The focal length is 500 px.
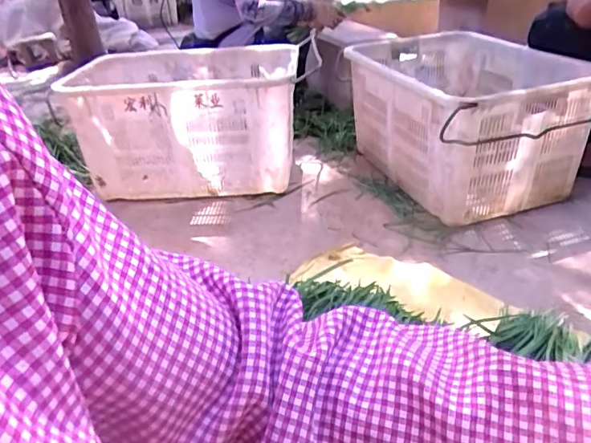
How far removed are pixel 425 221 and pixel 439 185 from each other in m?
0.135

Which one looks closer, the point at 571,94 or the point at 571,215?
the point at 571,94

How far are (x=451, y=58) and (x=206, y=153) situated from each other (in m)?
1.085

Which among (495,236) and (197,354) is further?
(495,236)

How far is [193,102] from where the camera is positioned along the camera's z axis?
1.346 meters

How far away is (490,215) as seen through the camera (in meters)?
1.502

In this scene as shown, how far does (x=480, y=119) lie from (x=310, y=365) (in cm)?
113.0

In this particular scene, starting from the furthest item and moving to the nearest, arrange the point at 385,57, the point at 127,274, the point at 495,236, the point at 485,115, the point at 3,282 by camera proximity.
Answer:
the point at 385,57 > the point at 495,236 > the point at 485,115 > the point at 127,274 > the point at 3,282

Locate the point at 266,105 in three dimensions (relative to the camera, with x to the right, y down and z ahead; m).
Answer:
(-0.075, -0.303, 1.320)

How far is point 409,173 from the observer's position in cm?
150.9

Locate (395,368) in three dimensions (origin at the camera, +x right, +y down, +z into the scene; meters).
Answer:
(0.051, 0.076, 0.259)

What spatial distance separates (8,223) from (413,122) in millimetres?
1306

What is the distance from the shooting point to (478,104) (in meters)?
1.182

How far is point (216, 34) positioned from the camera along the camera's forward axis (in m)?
1.671

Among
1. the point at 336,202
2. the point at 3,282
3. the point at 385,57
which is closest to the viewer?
the point at 3,282

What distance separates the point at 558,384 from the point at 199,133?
51.10 inches

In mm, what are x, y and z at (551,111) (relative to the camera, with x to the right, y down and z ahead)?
(676, -290, 1333)

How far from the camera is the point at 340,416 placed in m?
0.257

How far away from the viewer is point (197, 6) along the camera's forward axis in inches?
65.39

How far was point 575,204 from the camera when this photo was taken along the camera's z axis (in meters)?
1.546

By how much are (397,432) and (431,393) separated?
0.025 metres

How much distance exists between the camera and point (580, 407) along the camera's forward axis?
0.722 feet

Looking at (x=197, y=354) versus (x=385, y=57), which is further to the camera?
(x=385, y=57)
